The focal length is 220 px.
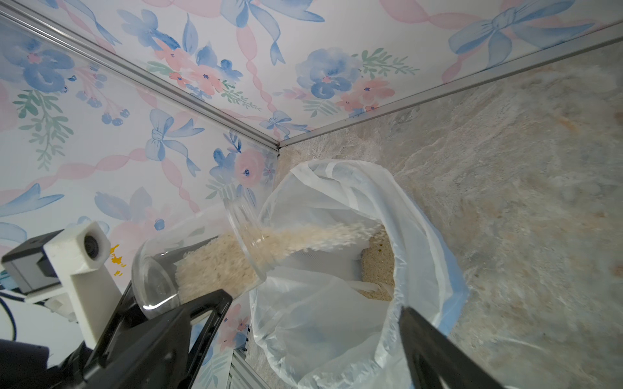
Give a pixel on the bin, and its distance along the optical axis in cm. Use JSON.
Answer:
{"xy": [414, 216], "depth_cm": 22.1}

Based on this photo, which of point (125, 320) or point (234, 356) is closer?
point (125, 320)

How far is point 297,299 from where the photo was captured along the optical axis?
31.9cm

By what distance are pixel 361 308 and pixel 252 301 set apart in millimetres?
163

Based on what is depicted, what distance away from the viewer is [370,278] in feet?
1.50

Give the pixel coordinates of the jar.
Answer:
(199, 259)

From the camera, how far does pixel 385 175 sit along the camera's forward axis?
250mm

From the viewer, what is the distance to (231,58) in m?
0.52

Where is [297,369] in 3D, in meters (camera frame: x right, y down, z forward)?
(0.000, 0.181, 0.242)

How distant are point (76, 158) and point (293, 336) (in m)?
0.62

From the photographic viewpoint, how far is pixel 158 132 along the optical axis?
640 millimetres

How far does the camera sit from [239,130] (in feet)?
2.63

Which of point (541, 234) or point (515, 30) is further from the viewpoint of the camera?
point (515, 30)

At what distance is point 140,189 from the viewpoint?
60.2cm

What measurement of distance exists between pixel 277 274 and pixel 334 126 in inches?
18.97

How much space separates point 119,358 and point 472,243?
45.6cm

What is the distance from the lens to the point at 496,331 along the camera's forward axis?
320 millimetres

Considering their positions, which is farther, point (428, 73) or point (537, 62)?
point (428, 73)

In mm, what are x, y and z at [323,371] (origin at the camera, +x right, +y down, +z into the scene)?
(26, 164, 216)
